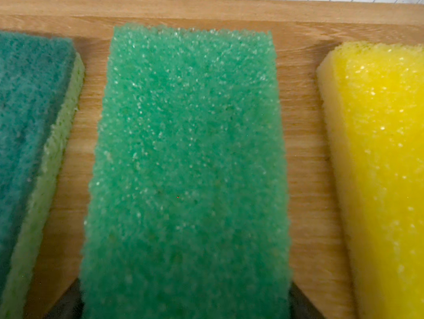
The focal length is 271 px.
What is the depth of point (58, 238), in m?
0.105
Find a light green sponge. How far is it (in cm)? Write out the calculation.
Position in the image: (184, 190)
Endpoints: (90, 202), (287, 202)
Span in pixels = 287 - 90 = 197 px
Physical span ≈ 6.7 cm
Distance from the camera = focal length · physical span / span in pixels = 271 · 6.7 / 197 = 9.2 cm
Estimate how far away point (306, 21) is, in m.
0.153
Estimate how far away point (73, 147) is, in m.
0.120
